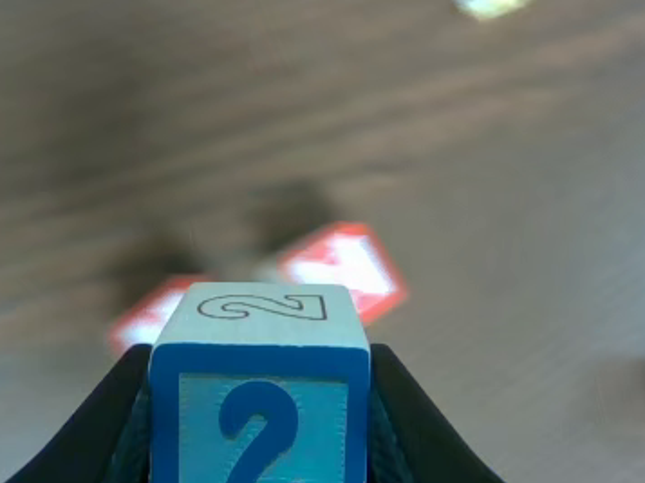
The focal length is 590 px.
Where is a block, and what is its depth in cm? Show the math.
Location: (261, 359)
Edges: (150, 388), (369, 388)
Span in the image = 369 - 150 = 219 px
Real span ≈ 2.9 cm
Depth = focal length · real span / span in the image = 590 · 2.9 / 219 = 7.8 cm
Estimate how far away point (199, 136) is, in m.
0.227
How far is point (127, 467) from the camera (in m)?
0.073
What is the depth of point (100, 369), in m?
0.201
